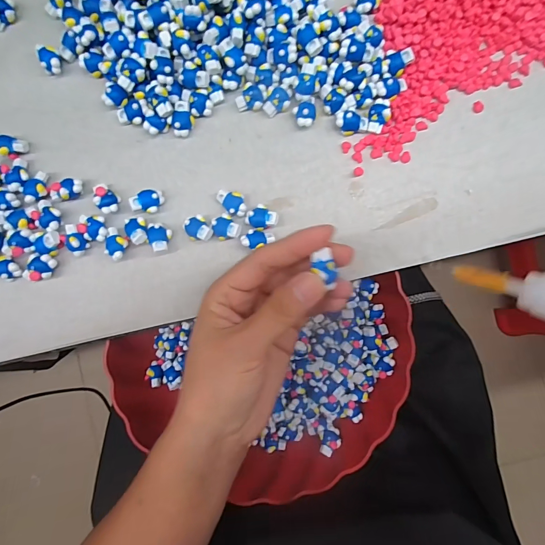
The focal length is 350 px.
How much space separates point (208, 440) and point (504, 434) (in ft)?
1.03

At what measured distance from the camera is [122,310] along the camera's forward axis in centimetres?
23.4

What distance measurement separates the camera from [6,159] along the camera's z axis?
0.737ft

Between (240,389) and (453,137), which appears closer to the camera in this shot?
(240,389)

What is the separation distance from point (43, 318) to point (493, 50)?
36.0cm

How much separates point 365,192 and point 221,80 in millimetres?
124

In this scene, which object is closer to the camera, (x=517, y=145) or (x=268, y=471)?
(x=517, y=145)

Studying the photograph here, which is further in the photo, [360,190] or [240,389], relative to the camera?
[360,190]

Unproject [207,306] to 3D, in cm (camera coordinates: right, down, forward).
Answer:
(-3.5, 1.8, 18.8)

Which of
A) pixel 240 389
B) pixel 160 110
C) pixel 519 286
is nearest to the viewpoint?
pixel 519 286

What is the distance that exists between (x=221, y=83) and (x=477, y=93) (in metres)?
0.18

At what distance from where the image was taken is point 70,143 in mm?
238

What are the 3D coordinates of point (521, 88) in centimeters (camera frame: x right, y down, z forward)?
(17.3, -12.8, 23.9)

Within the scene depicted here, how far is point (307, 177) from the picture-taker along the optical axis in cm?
23.9

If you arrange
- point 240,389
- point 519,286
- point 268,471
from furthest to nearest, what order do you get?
point 268,471
point 240,389
point 519,286

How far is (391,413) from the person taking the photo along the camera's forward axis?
10.93 inches

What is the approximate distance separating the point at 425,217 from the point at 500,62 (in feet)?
0.40

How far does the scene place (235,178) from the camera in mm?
237

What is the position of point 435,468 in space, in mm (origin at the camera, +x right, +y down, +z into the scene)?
(139, 167, 309)

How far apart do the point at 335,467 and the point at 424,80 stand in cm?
29.4

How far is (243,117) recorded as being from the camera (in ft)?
0.78

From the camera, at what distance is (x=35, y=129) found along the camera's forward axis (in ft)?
0.78

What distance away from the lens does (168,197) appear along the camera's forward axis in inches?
9.27
